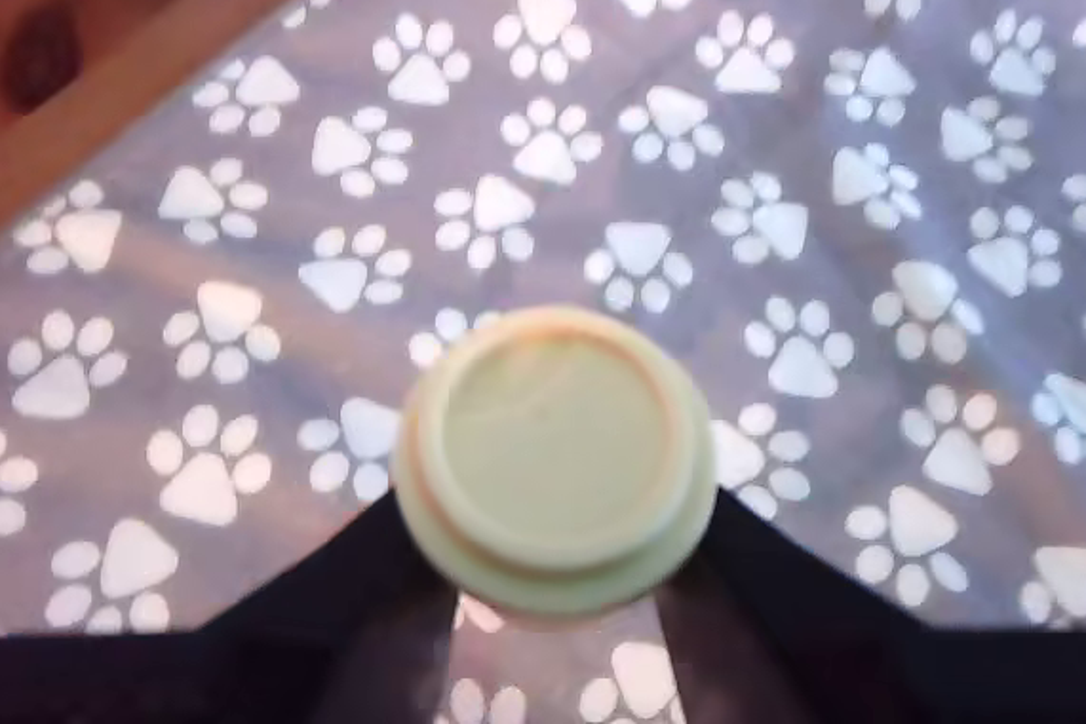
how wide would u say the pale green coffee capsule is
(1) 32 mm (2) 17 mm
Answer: 1
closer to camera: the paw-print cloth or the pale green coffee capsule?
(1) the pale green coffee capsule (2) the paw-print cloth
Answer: 1
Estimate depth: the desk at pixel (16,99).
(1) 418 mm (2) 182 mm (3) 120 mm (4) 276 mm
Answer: 4
